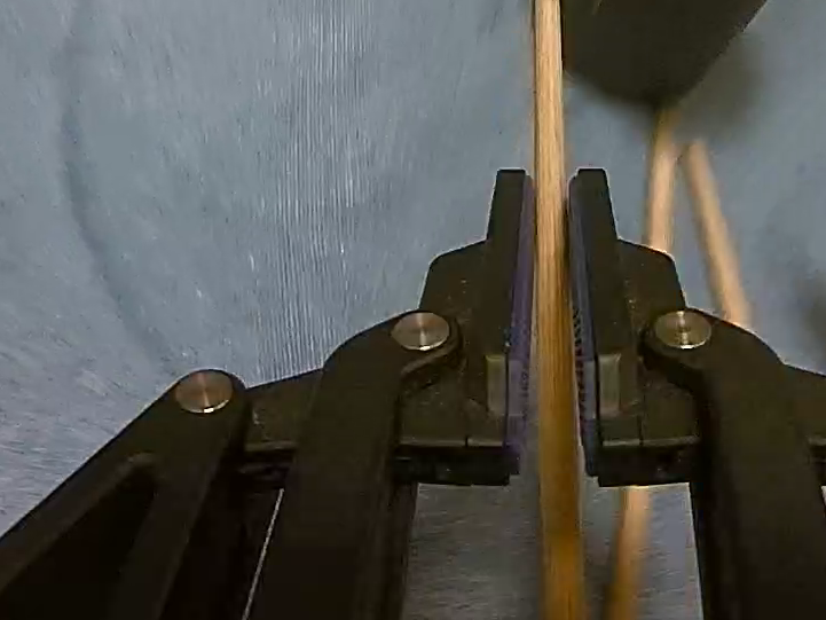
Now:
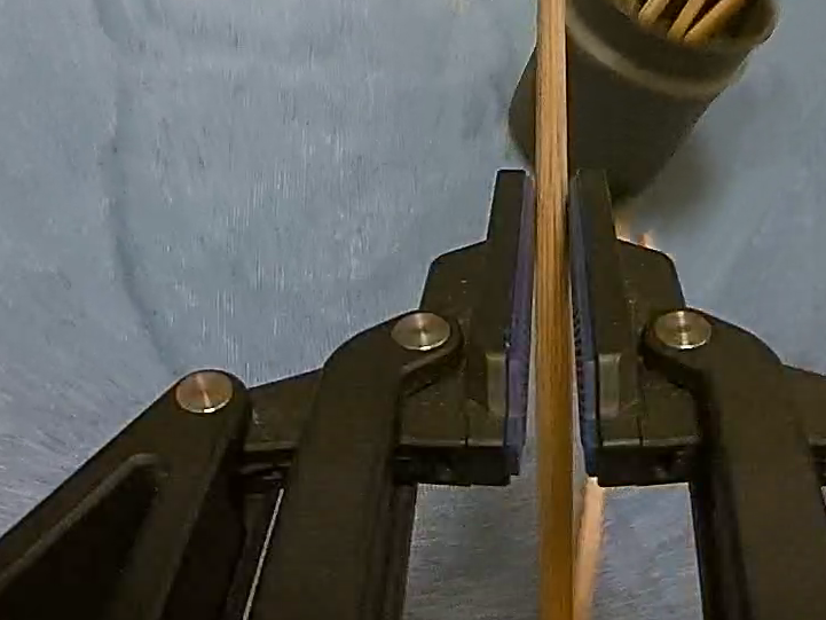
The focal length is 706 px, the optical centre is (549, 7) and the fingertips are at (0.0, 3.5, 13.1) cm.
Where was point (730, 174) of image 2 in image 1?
[784, 81]
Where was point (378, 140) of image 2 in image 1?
[380, 33]
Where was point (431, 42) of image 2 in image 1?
out of view
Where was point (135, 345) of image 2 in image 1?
[87, 292]
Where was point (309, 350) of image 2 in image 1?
[293, 296]
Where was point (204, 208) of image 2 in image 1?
[170, 118]
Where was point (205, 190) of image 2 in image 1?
[172, 97]
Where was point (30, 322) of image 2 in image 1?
out of view
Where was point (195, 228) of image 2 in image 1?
[159, 143]
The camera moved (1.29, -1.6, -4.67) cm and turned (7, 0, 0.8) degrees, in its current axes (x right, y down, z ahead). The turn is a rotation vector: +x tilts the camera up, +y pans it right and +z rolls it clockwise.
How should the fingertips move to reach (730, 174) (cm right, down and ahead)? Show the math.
Same point in image 1: (784, 81)
Lens distortion: small
With the camera's turn undone = (784, 81) rotated by (-7, 0, -0.8) degrees = (790, 166)
Parallax in x = 790 - 730 = 60 px
Pixels from centre = 790 - 549 = 241 px
Depth = (focal length * move right - pixels from centre * move ahead) / parallax = (706 * 1.29 - 241 * (-4.67)) / 60 = (910.74 - (-1125.47)) / 60 = 2036.21 / 60 = 33.9 cm
Right of the camera ≈ 9.1 cm
Down from the camera ≈ 8.4 cm
Offset = (right, down, depth) - fingertips = (9.1, 8.4, 33.9) - (0.0, 3.5, 13.1) = (9.1, 4.9, 20.8) cm
If I closed now, would that point be between the fingertips? no
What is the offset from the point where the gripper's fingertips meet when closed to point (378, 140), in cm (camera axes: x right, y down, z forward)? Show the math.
Same point in image 1: (380, 33)
Lens distortion: too large to triangulate
Depth by eye ≈ 30.0 cm
Right of the camera ≈ -7.5 cm
Down from the camera ≈ 5.9 cm
Offset = (right, down, depth) - fingertips = (-7.5, 5.9, 30.0) - (0.0, 3.5, 13.1) = (-7.5, 2.4, 16.9) cm
If I closed now, would that point be between the fingertips? no
